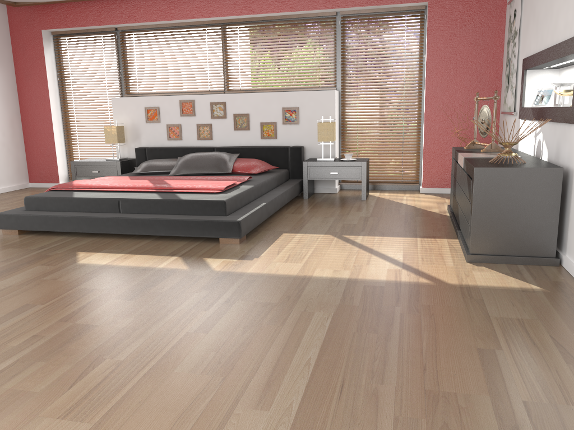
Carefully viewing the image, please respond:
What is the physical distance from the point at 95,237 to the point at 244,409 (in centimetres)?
282

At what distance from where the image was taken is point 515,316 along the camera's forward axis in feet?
7.68

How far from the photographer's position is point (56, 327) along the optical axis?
2345mm

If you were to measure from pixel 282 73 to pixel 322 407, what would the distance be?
16.5 feet

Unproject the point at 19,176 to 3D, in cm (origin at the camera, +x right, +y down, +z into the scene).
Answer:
(-371, -54, 689)

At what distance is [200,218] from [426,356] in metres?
2.26

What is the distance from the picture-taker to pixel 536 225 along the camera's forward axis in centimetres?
305

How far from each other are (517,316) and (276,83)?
449cm

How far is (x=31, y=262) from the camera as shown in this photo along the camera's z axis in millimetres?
3394

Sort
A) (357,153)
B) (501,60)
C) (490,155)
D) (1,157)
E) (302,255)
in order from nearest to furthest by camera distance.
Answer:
(302,255)
(490,155)
(501,60)
(357,153)
(1,157)

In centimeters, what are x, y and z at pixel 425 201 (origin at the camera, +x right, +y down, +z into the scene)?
(147, -14, 527)

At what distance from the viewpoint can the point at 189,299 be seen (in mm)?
2658

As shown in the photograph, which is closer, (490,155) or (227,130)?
(490,155)

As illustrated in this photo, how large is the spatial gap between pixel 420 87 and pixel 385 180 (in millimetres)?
1157

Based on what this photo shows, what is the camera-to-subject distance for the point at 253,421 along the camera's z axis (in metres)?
1.59

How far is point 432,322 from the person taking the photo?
2.30 meters

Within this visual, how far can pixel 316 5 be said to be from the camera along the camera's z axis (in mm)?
5670

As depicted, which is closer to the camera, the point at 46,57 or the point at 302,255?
the point at 302,255

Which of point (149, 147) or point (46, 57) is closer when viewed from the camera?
point (149, 147)

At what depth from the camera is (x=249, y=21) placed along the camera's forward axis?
6.09 meters

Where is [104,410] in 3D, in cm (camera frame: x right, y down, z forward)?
(-61, 66, 167)

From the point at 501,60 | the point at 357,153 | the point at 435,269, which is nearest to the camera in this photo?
the point at 435,269

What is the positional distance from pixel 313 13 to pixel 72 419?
530cm
